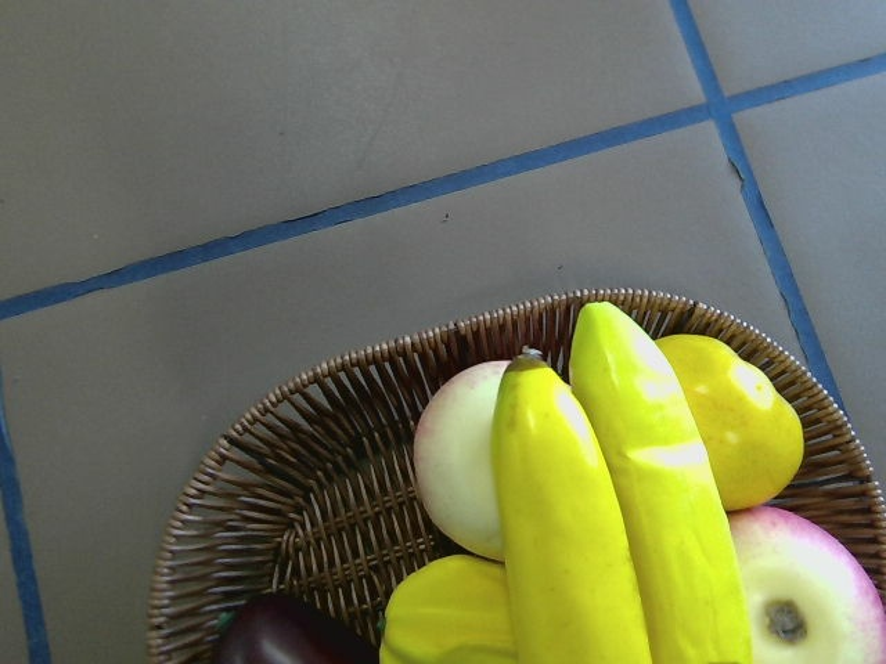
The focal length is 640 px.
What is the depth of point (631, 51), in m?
0.35
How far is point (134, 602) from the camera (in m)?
0.30
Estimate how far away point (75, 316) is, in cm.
32.7
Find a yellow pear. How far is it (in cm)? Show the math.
Position in the image: (726, 417)
Opposite edges: (710, 337), (775, 496)
Size in pixels = √((775 - 710)² + (496 - 337)²) = 172 px
Actual size ≈ 6.7 cm
Distance from the camera = focal length × actual size / size in pixels = 640 × 6.7 / 172 = 24.9 cm
